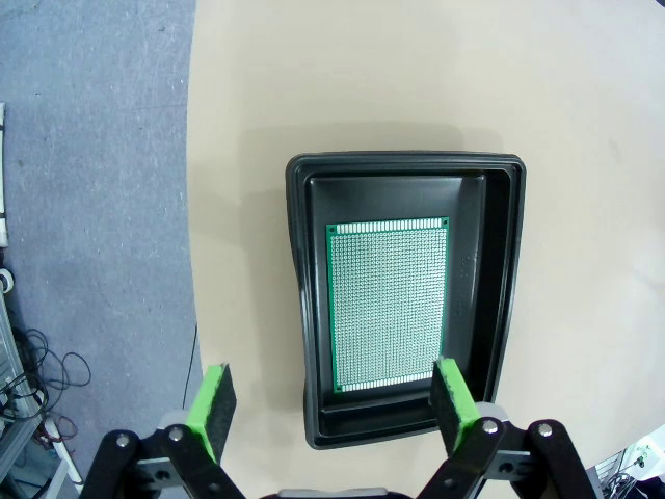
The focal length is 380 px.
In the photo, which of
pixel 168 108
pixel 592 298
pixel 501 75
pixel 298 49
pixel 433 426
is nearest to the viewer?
pixel 298 49

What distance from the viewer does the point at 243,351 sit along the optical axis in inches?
9.26

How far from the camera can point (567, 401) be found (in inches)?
12.25

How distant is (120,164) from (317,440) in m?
1.053

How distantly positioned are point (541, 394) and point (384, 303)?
0.200m

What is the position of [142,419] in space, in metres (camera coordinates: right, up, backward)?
(-0.729, -0.630, -1.211)

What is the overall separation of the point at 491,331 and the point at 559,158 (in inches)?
5.45

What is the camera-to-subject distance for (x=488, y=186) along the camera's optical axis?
224mm

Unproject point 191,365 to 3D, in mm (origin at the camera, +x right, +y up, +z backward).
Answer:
(-483, -377, -1181)

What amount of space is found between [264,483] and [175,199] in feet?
3.075

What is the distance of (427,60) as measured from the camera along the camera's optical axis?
206mm

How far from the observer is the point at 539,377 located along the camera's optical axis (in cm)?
29.1

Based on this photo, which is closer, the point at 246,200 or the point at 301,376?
the point at 246,200

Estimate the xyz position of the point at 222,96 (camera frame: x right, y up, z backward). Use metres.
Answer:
(-0.062, 0.090, -0.193)

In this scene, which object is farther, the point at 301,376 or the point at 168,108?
the point at 168,108

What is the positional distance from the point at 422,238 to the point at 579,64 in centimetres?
19.6

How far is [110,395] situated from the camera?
116.4 centimetres

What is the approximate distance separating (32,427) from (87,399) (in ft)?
0.894

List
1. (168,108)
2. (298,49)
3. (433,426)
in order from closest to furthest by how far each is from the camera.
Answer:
(298,49), (433,426), (168,108)

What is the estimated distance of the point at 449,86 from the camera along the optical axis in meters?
0.212

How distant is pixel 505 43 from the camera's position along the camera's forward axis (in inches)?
8.26

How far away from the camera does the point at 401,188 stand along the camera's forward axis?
221 mm
